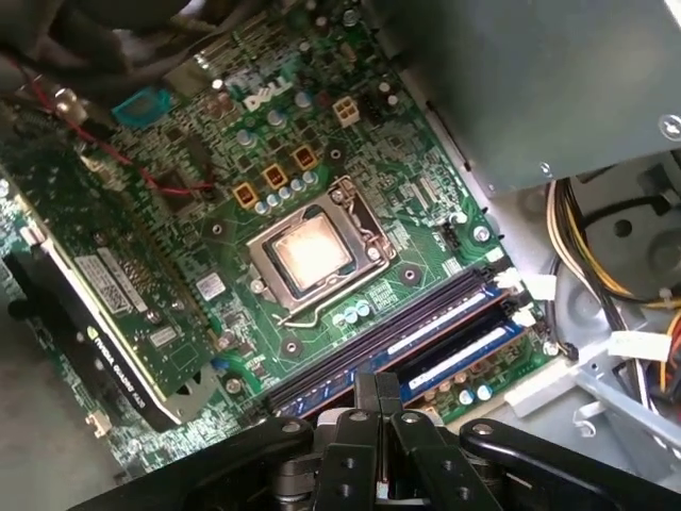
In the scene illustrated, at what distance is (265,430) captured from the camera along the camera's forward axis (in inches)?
4.13

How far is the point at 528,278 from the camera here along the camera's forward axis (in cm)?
22.9

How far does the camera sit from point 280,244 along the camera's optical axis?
221mm

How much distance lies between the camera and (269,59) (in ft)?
0.72

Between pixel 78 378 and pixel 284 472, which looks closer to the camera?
pixel 284 472

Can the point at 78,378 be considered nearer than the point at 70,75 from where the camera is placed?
No

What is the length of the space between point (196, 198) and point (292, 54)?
92 millimetres

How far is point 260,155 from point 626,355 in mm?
210

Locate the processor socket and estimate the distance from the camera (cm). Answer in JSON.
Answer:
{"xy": [311, 252], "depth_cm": 22.1}

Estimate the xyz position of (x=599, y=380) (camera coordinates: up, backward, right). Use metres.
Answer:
(-0.061, -0.212, 0.131)

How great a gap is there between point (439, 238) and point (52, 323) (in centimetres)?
21.4

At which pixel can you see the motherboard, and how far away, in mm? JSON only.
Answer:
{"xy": [214, 212], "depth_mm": 227}

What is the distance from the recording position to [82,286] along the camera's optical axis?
0.516 ft

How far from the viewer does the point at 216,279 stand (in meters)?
0.23

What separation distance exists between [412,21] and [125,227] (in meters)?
0.17

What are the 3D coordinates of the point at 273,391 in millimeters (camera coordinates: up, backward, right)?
(-70, -226, -36)

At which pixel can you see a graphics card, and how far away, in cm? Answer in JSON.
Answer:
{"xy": [106, 298], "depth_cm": 16.1}

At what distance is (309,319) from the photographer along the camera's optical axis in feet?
0.75

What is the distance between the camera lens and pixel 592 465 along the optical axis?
0.288 feet

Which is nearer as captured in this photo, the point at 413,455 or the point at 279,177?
the point at 413,455
